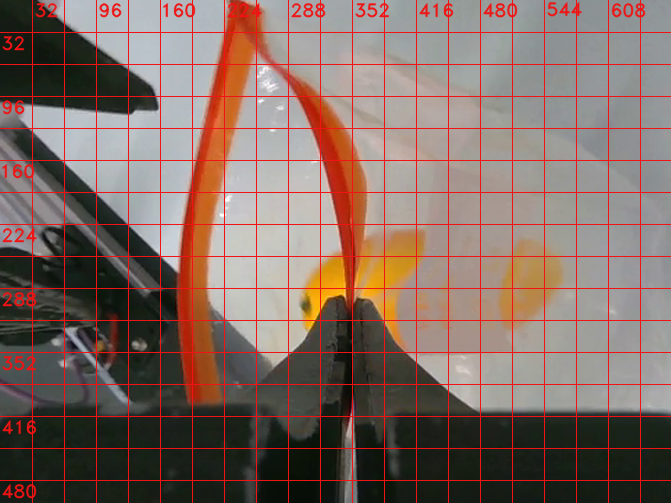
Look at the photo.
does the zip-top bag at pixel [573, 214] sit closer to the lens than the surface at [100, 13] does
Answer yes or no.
Yes
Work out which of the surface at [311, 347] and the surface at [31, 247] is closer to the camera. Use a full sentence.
Of the surface at [31, 247] and the surface at [311, 347], the one nearer the lens is the surface at [311, 347].
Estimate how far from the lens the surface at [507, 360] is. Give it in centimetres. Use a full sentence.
The estimated depth of the surface at [507, 360] from the camera is 38.1cm.
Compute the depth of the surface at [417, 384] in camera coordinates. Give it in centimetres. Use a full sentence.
The image puts the surface at [417, 384] at a depth of 8.9cm.
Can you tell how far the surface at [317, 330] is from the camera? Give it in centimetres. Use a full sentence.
Relative to the camera, the surface at [317, 330] sits at a depth of 11.9cm.
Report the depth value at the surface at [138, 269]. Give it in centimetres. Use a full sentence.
The surface at [138, 269] appears at a camera distance of 60.3cm.
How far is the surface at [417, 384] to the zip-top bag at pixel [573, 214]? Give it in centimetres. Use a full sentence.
The estimated distance from the zip-top bag at pixel [573, 214] to the surface at [417, 384] is 32.7cm.
